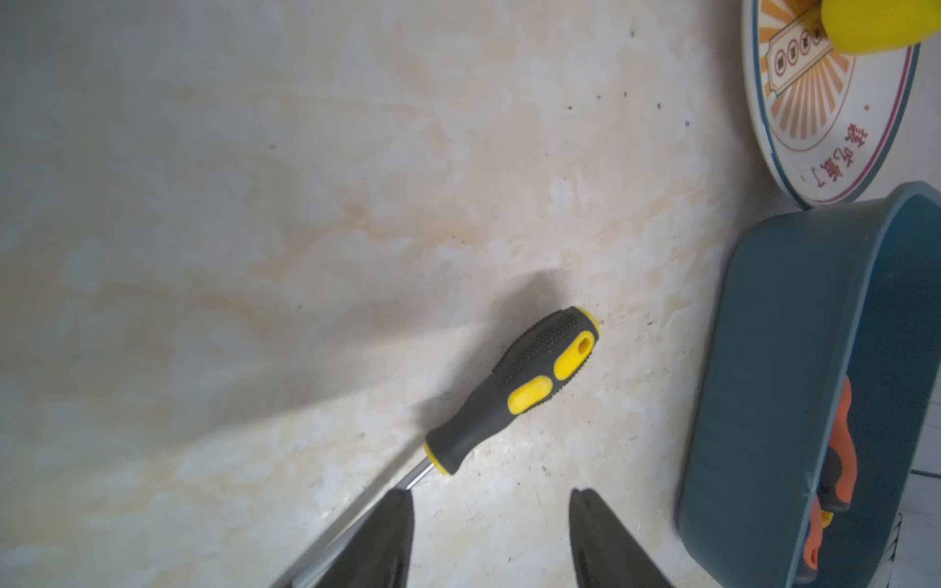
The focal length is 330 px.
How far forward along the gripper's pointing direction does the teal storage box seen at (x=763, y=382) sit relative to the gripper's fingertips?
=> Still 79 millimeters.
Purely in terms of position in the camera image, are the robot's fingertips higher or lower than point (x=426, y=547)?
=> The robot's fingertips are higher in the camera image.
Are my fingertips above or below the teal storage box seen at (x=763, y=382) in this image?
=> In the image, the fingertips are below the teal storage box seen at (x=763, y=382).
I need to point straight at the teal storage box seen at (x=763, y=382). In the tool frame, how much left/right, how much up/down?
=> The in-plane displacement from the gripper axis to the teal storage box seen at (x=763, y=382) amounts to 153 millimeters right and 25 millimeters down.
